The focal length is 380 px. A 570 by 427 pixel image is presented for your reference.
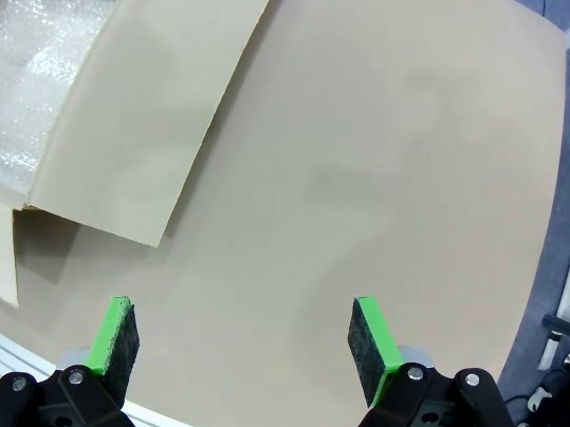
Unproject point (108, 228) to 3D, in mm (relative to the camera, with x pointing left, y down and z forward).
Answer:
(156, 14, 315)

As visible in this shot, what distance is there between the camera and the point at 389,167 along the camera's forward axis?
14.55 inches

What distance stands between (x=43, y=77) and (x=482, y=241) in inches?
20.75

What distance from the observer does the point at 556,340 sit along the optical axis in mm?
1195

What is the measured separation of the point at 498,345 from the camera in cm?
36.8

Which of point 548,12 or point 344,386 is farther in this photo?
point 548,12

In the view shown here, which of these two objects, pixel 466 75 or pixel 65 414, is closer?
pixel 65 414

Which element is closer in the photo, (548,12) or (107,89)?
(107,89)

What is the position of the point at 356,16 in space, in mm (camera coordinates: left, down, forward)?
(-79, -213, 372)

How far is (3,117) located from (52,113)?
79 millimetres

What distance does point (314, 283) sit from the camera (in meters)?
0.37

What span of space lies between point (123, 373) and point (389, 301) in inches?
11.98

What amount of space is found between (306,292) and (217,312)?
90 millimetres

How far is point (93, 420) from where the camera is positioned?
74 millimetres

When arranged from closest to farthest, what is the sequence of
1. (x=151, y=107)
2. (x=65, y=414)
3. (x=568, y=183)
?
(x=65, y=414) → (x=151, y=107) → (x=568, y=183)

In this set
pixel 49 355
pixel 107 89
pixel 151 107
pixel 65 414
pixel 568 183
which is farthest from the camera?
pixel 568 183

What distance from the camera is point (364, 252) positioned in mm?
369

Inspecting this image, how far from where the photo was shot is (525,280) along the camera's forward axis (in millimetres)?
369

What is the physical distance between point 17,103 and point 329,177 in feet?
1.23

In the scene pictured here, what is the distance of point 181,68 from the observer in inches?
12.46

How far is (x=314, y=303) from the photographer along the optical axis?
0.37 metres

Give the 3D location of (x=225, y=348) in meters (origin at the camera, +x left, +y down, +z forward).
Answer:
(0.059, 0.136, 0.367)

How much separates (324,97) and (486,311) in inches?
11.29
